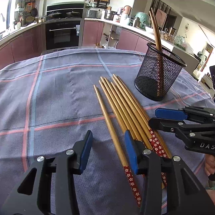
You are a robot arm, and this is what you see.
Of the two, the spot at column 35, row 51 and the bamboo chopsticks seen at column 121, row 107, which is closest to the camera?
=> The bamboo chopsticks seen at column 121, row 107.
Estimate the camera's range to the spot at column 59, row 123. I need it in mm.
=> Roughly 127mm.
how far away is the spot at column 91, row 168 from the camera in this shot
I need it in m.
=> Roughly 0.100m.
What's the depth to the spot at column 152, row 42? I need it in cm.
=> Roughly 66.6cm.
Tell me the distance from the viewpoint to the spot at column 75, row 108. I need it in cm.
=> Roughly 14.8cm.
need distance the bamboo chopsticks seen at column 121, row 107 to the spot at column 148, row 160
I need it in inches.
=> Roughly 4.2in.
